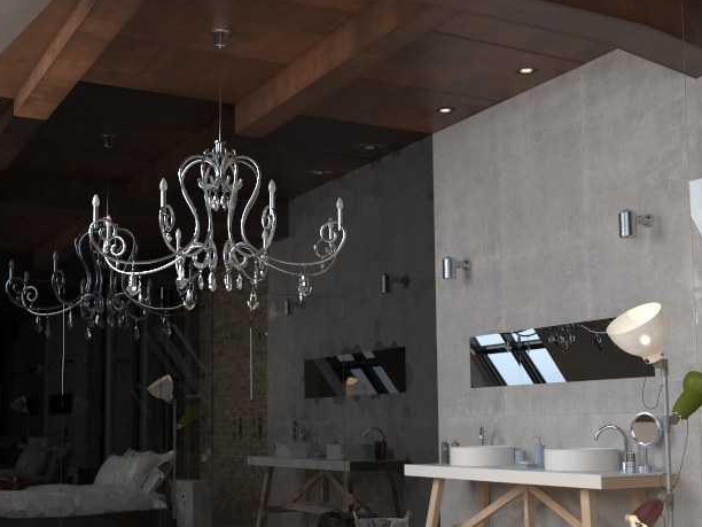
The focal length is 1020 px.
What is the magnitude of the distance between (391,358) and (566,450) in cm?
212

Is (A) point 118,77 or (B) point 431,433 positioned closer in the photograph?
(A) point 118,77

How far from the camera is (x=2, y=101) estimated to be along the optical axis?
21.7ft

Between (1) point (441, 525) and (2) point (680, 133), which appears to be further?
(1) point (441, 525)

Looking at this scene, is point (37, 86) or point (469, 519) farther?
point (469, 519)

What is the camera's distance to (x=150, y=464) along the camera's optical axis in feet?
22.1

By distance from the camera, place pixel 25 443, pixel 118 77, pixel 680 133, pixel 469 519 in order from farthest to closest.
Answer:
pixel 469 519, pixel 118 77, pixel 25 443, pixel 680 133

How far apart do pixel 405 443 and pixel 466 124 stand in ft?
8.12

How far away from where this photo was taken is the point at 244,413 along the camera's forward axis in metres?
7.11

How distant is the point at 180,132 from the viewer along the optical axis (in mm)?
7189

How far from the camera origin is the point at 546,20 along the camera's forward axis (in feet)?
17.1

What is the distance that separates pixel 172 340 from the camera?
22.7 ft

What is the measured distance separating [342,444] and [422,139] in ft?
8.26

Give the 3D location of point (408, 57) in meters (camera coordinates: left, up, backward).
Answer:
(-0.37, 1.30, -6.56)

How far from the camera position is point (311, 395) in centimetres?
738

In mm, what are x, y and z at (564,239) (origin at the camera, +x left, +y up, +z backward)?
(-1409, 156, -6739)

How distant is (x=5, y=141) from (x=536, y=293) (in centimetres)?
364

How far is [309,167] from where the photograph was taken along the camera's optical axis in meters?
7.65

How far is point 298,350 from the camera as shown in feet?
24.2

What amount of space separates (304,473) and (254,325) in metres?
1.13

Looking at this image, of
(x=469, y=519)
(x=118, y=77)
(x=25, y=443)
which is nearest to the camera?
(x=25, y=443)

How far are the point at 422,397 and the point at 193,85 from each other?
2899mm

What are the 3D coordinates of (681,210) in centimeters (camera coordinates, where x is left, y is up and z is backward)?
(-189, 30, -587)
